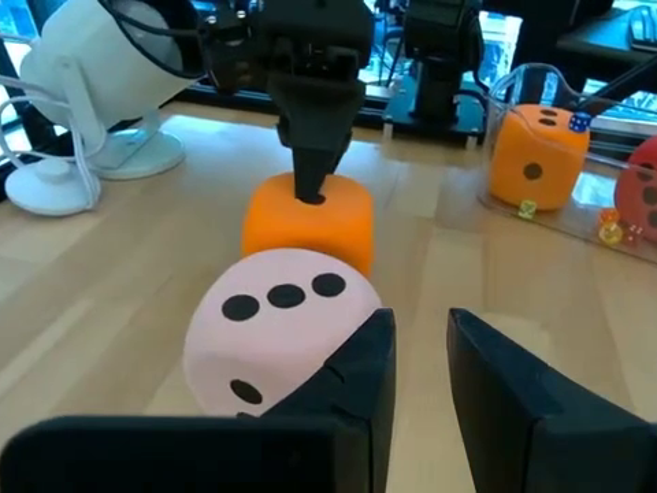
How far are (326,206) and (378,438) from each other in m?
0.232

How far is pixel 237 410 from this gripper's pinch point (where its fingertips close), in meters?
0.136

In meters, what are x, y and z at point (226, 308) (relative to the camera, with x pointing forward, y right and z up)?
(0.209, -0.046, -0.029)

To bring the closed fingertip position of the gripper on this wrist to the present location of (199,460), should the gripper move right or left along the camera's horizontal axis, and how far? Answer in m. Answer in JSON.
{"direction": "left", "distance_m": 0.032}

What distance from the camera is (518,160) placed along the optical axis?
411 millimetres

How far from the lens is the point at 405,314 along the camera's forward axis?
1.058 ft

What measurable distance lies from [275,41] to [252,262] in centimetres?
14.5

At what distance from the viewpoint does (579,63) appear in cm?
77.3

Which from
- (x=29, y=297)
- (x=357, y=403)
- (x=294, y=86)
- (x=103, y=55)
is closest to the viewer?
(x=357, y=403)

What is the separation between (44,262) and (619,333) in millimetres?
447

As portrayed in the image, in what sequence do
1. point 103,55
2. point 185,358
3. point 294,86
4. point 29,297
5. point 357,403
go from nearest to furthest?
point 357,403 → point 185,358 → point 294,86 → point 29,297 → point 103,55

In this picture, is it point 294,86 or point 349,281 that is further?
point 294,86

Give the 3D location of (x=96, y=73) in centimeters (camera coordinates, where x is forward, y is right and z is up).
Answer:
(41.9, -20.6, 15.5)

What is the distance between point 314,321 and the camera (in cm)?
20.3

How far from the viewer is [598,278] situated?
358 millimetres

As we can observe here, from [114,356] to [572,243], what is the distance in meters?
0.389

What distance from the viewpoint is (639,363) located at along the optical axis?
11.18 inches

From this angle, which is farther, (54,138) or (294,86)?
(54,138)

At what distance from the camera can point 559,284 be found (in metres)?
0.352

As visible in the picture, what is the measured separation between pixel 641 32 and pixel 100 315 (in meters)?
0.975

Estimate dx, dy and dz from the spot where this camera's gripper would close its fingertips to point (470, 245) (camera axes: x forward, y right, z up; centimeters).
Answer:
(28.6, 10.8, 2.1)

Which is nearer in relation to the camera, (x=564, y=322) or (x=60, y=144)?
(x=564, y=322)

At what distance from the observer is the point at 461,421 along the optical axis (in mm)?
90

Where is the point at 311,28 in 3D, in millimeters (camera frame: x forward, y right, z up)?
(272, -10, 133)

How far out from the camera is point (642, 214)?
1.217 feet

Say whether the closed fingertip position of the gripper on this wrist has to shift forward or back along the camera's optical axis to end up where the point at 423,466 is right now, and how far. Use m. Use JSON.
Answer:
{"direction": "forward", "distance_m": 0.122}

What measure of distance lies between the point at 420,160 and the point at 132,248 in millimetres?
327
